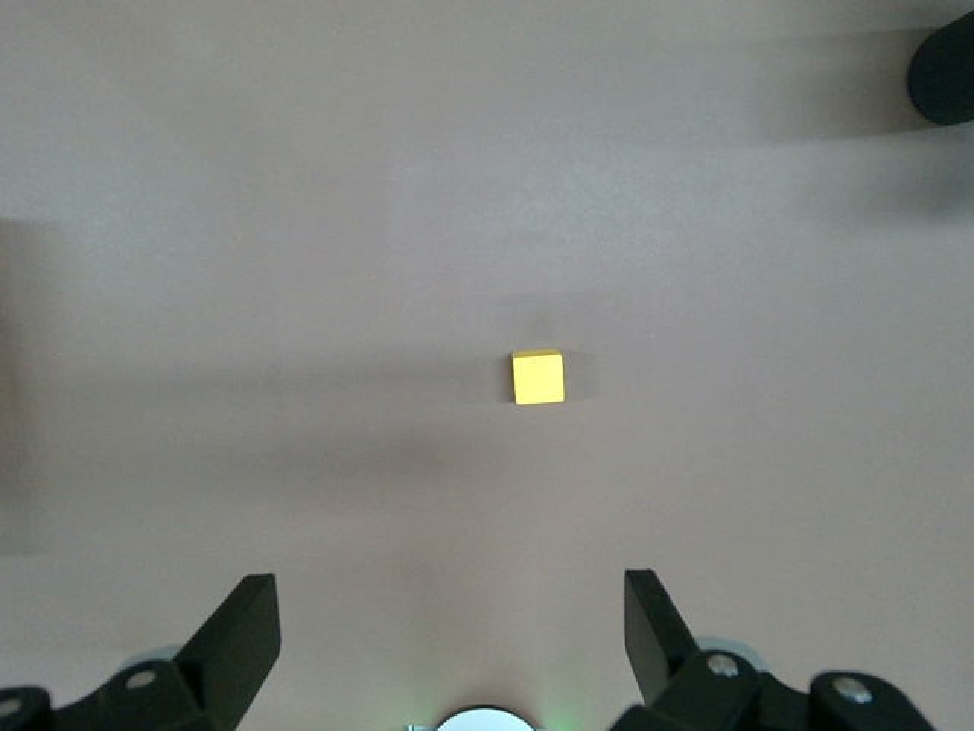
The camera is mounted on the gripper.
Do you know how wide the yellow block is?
approximately 50 mm
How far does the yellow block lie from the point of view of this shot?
approximately 601 mm
